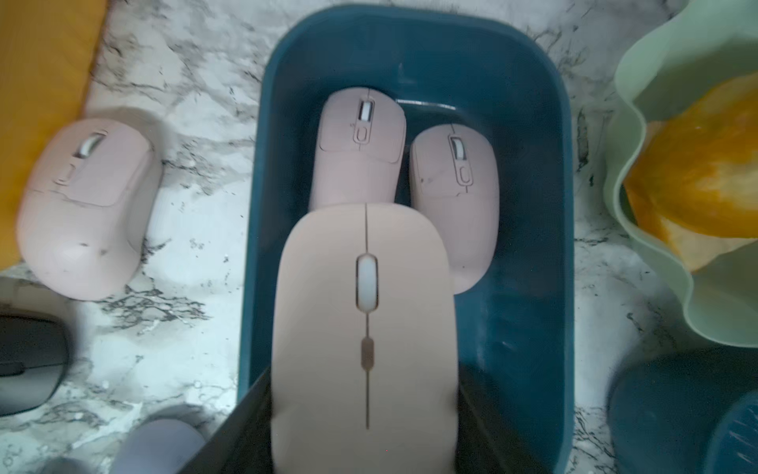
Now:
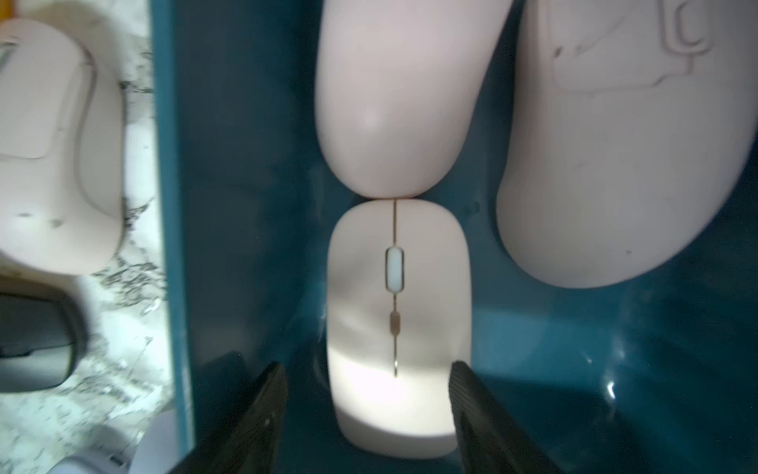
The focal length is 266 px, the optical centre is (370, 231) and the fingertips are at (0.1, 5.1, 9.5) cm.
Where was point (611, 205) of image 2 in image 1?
[448, 245]
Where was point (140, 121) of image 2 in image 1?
[172, 186]
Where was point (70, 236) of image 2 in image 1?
[106, 264]
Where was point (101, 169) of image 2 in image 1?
[139, 216]
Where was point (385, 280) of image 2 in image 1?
[356, 297]
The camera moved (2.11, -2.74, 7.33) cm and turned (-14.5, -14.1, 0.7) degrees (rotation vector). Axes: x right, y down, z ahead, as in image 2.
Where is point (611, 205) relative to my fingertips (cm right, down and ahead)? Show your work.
Same point in image 1: (448, 245)
Lens distortion: small
With the camera's turn undone = (448, 245) rotated by (14.5, 14.1, -0.7) degrees = (529, 173)
Parallax in x = 529 - 611 = -82 px
Pixels from centre = 529 - 370 = 159 px
Depth = (focal length * move right - pixels from centre * move ahead) / parallax = (266 * 2.11 - 159 * 7.33) / (-82) = (561.26 - 1165.47) / (-82) = -604.21 / (-82) = 7.4 cm
Right of the camera = (x - centre x) * depth / focal length = (611 - 370) * 7.4 / 266 = 6.7 cm
Down from the camera = (y - centre y) * depth / focal length = (205 - 231) * 7.4 / 266 = -0.7 cm
Offset = (right, down, depth) - fingertips = (6.7, -0.7, 7.4) - (0.1, 5.1, 9.5) = (6.6, -5.8, -2.1) cm
Would the fingertips close on that exact spot? no
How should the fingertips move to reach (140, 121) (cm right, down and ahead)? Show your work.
Same point in image 1: (172, 186)
Lens distortion: small
With the camera's turn undone = (172, 186) rotated by (14.5, 14.1, -0.7) degrees = (249, 126)
Parallax in x = 249 - 140 = 109 px
Pixels from centre = 249 - 370 = -121 px
Depth = (focal length * move right - pixels from centre * move ahead) / parallax = (266 * 2.11 - (-121) * 7.33) / 109 = (561.26 - (-886.93)) / 109 = 1448.19 / 109 = 13.3 cm
Right of the camera ~ -11.5 cm
Down from the camera ~ -5.1 cm
Offset = (right, down, depth) - fingertips = (-11.5, -5.1, 13.3) - (0.1, 5.1, 9.5) = (-11.6, -10.2, 3.8) cm
Would the fingertips close on that exact spot? no
